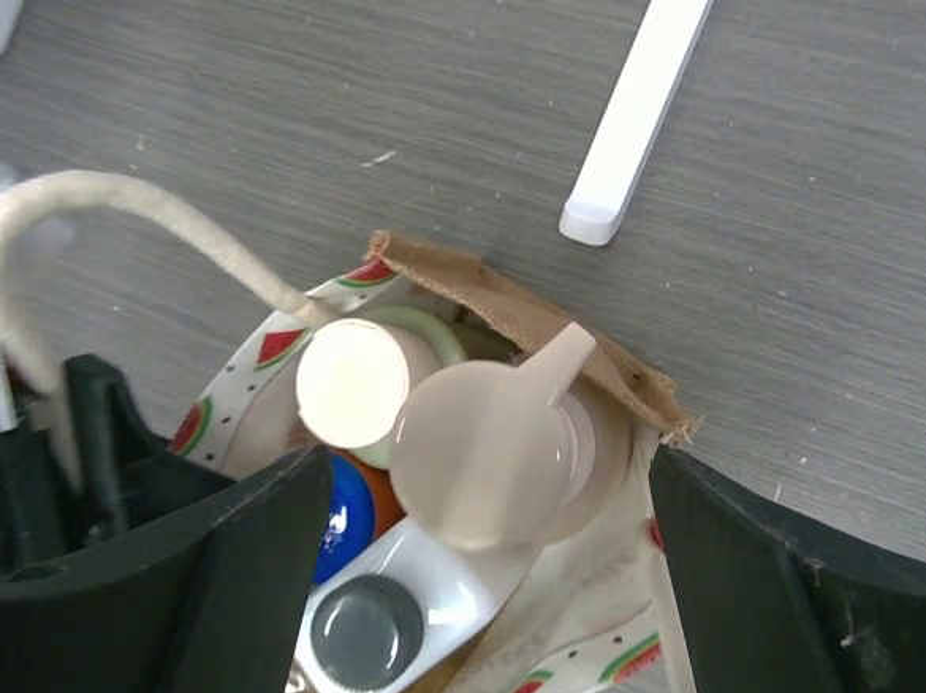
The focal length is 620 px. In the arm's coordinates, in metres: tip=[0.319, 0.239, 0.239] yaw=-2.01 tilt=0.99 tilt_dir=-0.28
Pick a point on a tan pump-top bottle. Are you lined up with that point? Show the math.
Tan pump-top bottle: at (483, 435)
Where the gripper would land if lowered vertically: (498, 460)
Offset right in the image ≈ -0.004 m
Offset up in the image ≈ 0.006 m
Image right, in the arm's axes = (cos(yaw), sin(yaw)) = (cos(-2.01), sin(-2.01)) = (-0.425, -0.905)
Image up, in the arm's axes = (-sin(yaw), cos(yaw)) = (0.905, -0.425)
Move = offset right * image right + offset up * image up = -0.004 * (-0.425, -0.905) + 0.006 * (0.905, -0.425) = (0.007, 0.001) m
New position = tip + move = (0.319, 0.239) + (0.007, 0.001) = (0.326, 0.240) m
Distance to move = sqrt(0.007^2 + 0.001^2) = 0.007 m
Lined up (within 0.02 m)? 0.007 < 0.02, so yes
